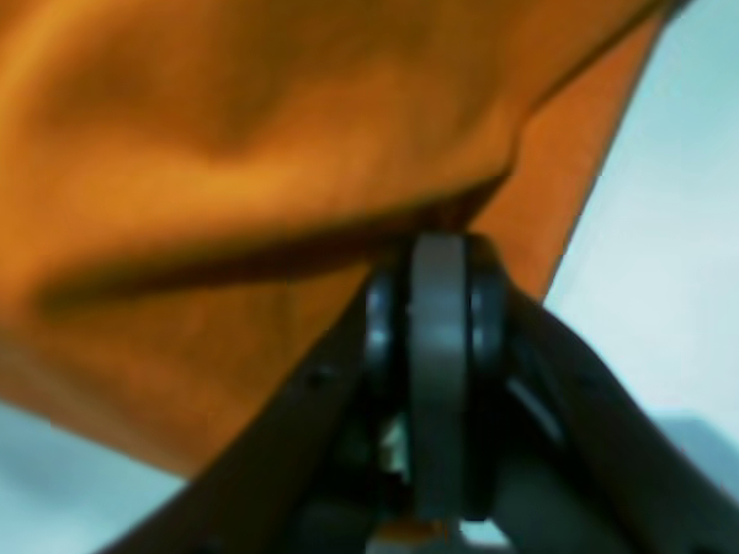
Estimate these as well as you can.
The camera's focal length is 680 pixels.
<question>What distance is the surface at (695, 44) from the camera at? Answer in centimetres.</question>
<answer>16 centimetres</answer>
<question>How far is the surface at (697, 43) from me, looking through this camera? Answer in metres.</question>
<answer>0.16 metres</answer>
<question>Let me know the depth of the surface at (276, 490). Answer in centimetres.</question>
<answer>7 centimetres</answer>
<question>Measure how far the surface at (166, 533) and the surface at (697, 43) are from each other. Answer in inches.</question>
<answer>6 inches</answer>
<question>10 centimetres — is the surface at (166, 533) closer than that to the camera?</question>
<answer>yes</answer>
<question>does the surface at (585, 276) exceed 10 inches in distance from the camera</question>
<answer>no</answer>
